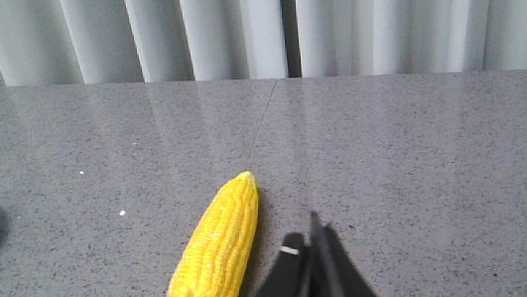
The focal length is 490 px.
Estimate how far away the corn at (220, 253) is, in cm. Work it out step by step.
Actual size ≈ 4.7 cm
Endpoints: (187, 244), (247, 261)
Apparent size = √((247 - 187)² + (261 - 244)²) = 62 px
Distance from the camera = focal length · actual size / apparent size = 490 · 4.7 / 62 = 37.1 cm
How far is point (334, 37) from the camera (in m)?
0.770
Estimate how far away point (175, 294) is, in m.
0.339
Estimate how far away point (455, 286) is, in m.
0.380
